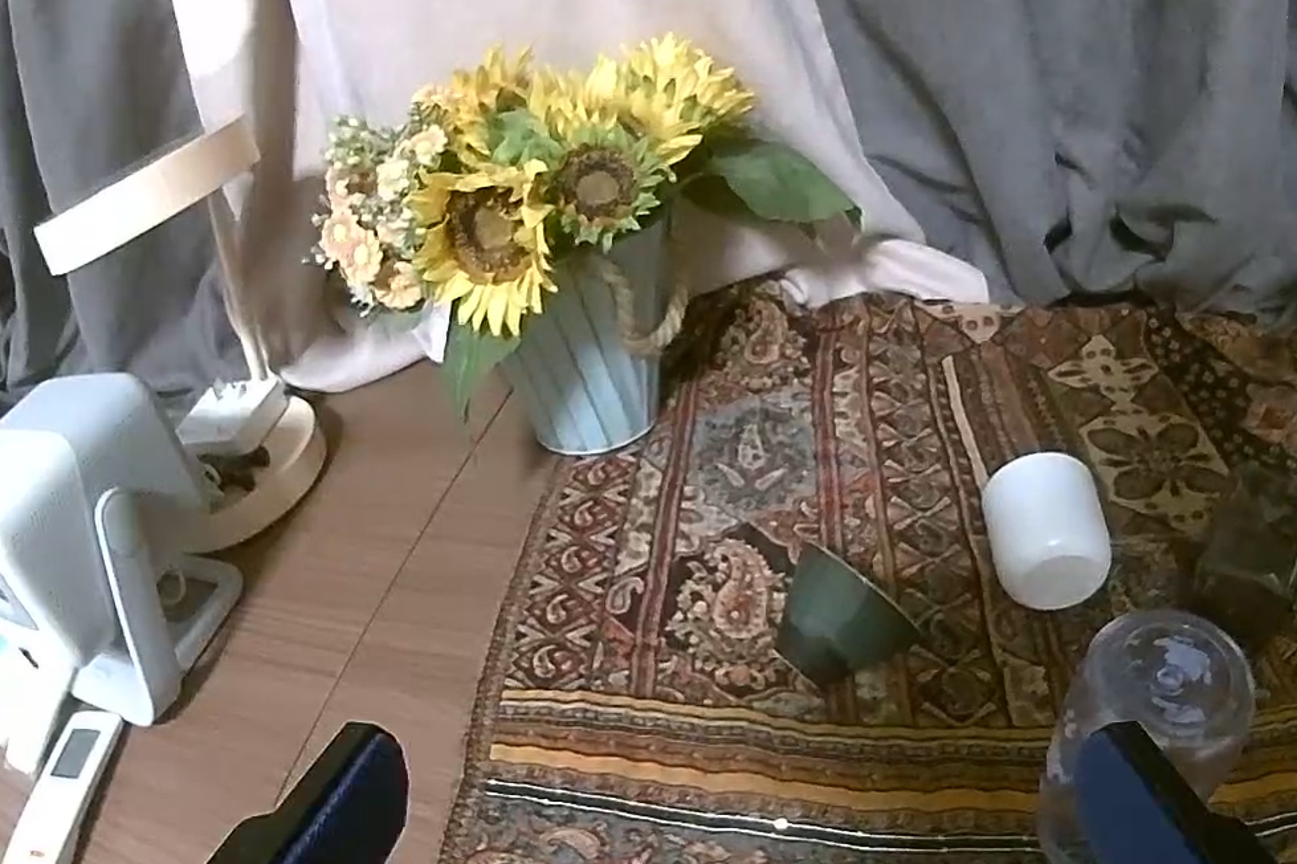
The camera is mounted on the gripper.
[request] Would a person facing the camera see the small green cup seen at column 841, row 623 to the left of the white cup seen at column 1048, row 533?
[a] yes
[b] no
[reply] b
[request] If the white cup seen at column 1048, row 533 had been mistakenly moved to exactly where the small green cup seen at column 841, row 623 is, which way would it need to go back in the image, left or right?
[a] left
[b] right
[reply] b
